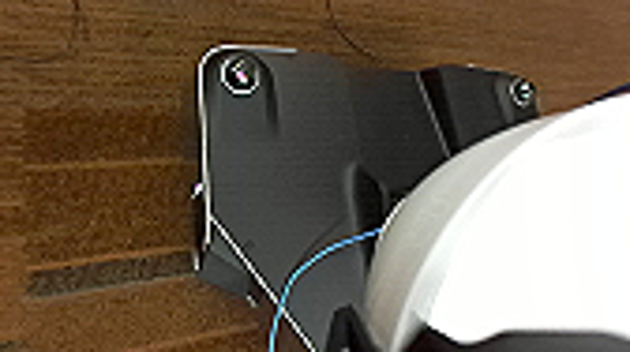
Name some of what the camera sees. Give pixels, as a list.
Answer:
- white bowl [526, 234]

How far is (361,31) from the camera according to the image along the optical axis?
2.974ft

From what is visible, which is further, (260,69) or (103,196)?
(103,196)

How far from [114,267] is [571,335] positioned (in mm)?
703

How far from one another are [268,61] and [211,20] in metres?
0.375

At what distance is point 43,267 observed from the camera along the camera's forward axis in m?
0.601

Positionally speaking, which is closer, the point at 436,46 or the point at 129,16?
the point at 129,16

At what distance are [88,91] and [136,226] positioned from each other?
28.3cm

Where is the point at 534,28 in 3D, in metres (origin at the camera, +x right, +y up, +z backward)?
(0.736, 0.498, -1.140)

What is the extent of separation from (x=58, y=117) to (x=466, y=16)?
1101 mm

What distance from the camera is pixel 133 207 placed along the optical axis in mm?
660

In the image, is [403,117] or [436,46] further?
[436,46]

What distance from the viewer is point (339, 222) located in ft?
1.500

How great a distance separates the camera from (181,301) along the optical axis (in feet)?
2.173

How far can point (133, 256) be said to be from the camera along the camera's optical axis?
2.124ft

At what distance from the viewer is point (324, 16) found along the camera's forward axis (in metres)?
0.875

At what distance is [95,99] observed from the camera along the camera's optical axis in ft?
2.194

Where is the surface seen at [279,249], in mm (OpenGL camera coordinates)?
(-44, -91, -425)
